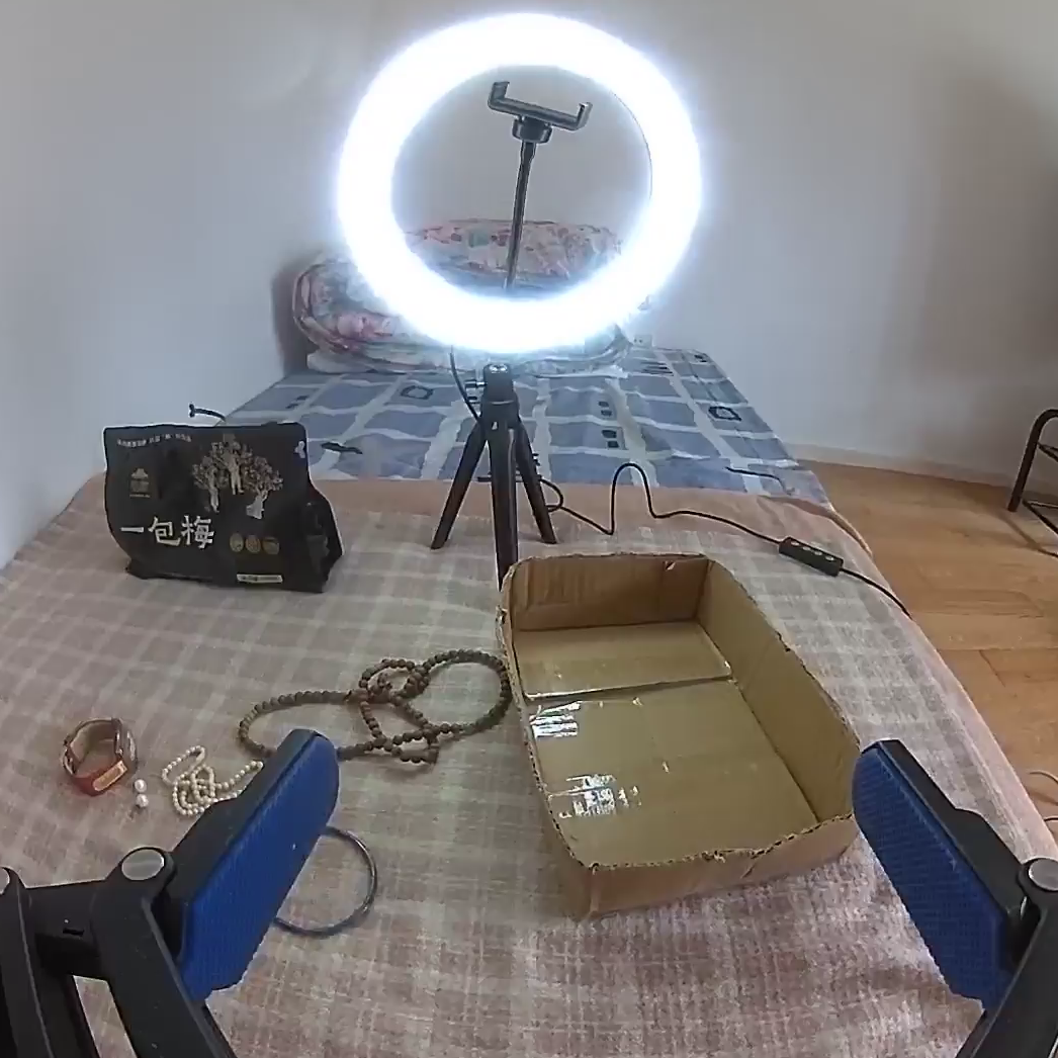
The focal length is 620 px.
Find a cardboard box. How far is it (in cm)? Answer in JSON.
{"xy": [694, 762], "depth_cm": 37.5}
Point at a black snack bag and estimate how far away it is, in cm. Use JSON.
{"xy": [222, 506], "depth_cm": 48.5}
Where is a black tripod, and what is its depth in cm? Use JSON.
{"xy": [497, 429], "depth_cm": 50.4}
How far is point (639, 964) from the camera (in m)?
0.257
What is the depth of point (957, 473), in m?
1.927
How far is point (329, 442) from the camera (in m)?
0.847
